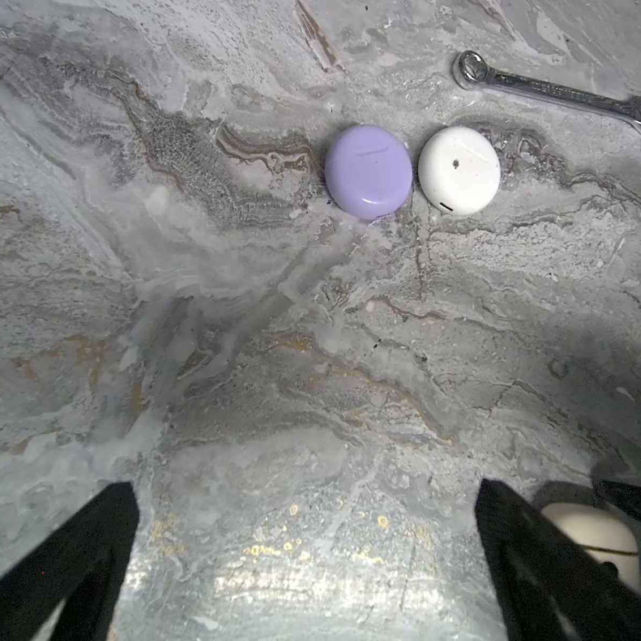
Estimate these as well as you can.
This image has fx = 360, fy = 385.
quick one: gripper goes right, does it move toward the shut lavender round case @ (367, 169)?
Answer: yes
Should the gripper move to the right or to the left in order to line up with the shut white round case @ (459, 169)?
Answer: right
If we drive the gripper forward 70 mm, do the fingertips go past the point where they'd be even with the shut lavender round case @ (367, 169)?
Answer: no
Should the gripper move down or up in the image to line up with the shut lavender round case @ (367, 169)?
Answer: up
